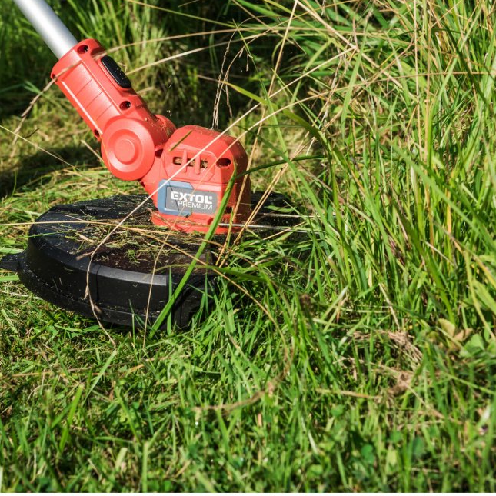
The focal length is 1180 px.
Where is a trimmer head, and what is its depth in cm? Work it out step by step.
Position in the image: (124, 261)
Edge pixels: (1, 265), (294, 223)
Span in the image = √((294 − 1)² + (265 − 223)²) = 296 px
Real span ≈ 30.8 cm
Depth = focal length × real span / span in the image = 1180 × 30.8 / 296 = 122.8 cm
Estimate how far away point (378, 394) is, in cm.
110.9
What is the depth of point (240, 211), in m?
1.265
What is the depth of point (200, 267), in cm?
118.9
